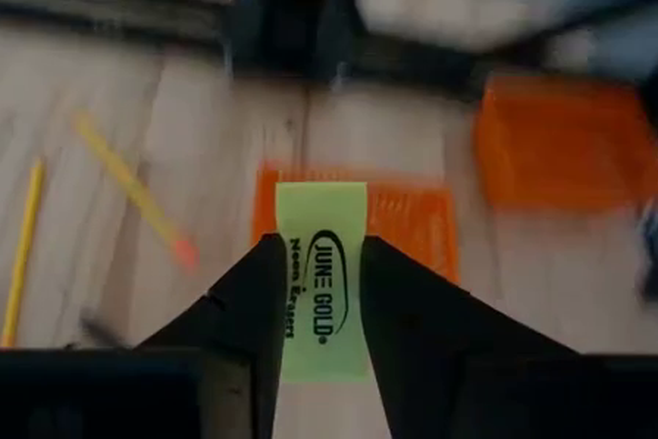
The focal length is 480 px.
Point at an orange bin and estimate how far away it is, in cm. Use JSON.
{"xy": [564, 132], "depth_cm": 49.3}
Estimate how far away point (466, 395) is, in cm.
5.8
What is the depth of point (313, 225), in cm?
9.9
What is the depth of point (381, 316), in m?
0.087
